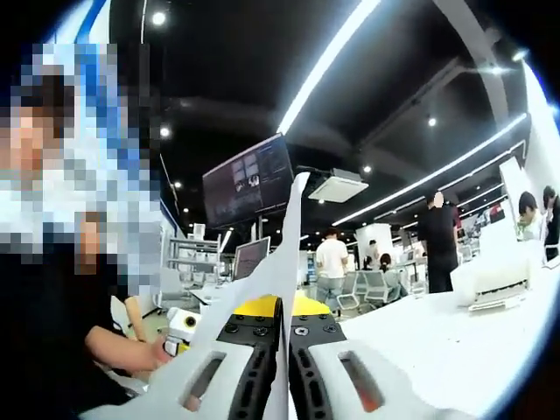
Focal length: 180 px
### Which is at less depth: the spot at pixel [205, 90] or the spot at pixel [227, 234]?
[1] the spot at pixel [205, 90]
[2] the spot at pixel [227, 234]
[1] the spot at pixel [205, 90]

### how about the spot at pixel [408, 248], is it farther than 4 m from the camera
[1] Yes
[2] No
[2] No

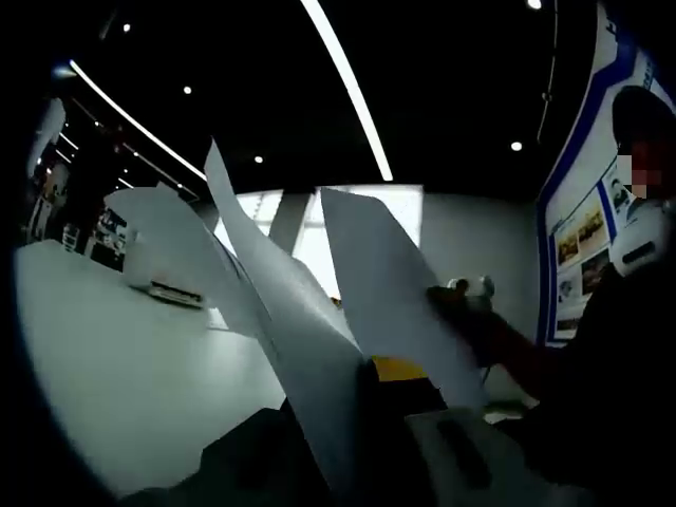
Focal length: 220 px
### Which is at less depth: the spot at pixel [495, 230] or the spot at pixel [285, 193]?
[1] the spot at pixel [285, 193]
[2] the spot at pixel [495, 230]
[2] the spot at pixel [495, 230]

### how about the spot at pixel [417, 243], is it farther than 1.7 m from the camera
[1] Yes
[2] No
[1] Yes

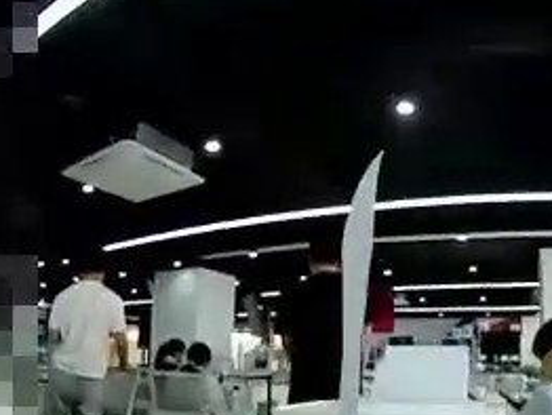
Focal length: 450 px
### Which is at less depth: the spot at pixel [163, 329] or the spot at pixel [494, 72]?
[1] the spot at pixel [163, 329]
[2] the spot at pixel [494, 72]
[2] the spot at pixel [494, 72]

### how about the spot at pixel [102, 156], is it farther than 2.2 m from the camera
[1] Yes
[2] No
[1] Yes

